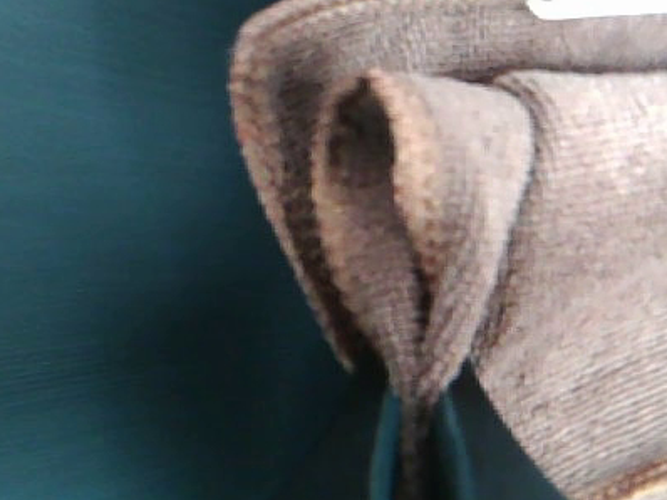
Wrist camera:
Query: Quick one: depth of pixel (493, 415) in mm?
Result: Approx. 98mm.
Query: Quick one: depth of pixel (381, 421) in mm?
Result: Approx. 97mm.
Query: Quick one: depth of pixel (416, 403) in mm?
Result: Approx. 107mm.
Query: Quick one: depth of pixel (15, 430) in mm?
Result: Approx. 158mm.
